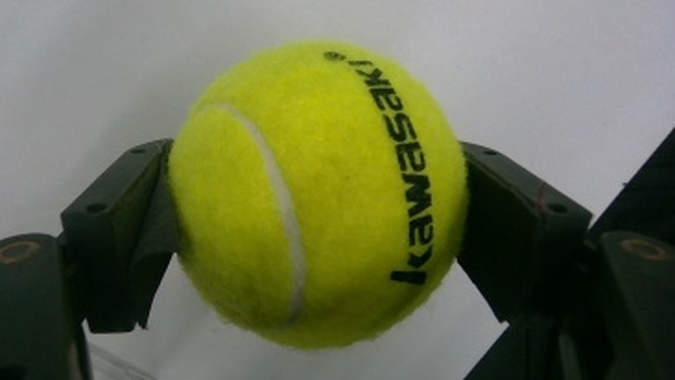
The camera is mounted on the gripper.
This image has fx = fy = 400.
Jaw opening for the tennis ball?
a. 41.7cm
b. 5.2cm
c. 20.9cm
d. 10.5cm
b. 5.2cm
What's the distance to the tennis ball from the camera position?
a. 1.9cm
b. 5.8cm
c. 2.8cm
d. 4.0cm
b. 5.8cm
